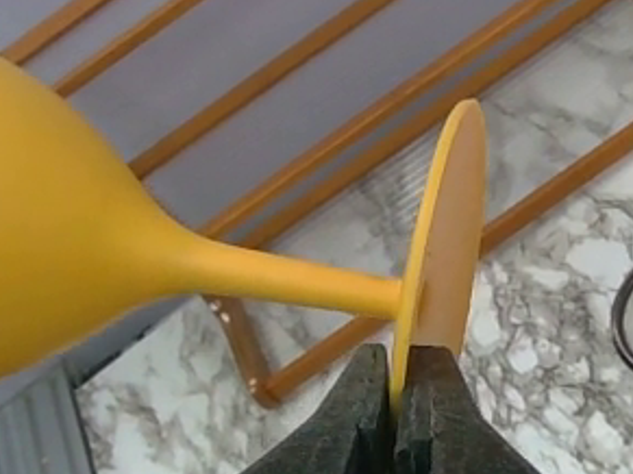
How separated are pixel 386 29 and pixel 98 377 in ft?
1.42

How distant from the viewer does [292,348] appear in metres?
0.75

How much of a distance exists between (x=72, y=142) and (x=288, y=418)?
56.8 centimetres

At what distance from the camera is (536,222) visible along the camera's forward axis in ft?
2.27

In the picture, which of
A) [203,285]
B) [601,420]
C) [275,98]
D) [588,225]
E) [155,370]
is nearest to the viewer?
[203,285]

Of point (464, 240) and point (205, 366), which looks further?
point (205, 366)

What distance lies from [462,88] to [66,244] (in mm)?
682

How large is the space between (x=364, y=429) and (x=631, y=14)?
30.20 inches

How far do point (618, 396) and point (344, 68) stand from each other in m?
0.37

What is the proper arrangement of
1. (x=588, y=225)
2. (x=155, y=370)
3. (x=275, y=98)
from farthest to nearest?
(x=155, y=370) > (x=275, y=98) > (x=588, y=225)

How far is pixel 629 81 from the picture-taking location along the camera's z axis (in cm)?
72.8

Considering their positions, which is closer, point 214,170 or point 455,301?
point 455,301

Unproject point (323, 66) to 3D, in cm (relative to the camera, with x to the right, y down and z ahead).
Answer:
(0.8, -14.9, 75.8)

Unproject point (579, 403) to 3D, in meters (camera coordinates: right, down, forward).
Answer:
(0.185, 0.117, 0.583)

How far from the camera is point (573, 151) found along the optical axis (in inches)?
28.19

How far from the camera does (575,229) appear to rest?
0.67m

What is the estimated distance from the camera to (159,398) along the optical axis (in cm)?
80.4

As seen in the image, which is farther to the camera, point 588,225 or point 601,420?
point 588,225

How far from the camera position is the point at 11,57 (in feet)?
2.13

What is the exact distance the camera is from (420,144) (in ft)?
2.68

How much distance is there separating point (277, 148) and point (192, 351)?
20.4 cm

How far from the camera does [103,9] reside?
662 millimetres

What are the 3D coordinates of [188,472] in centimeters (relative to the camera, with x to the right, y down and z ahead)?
(-10.5, 19.8, 73.6)
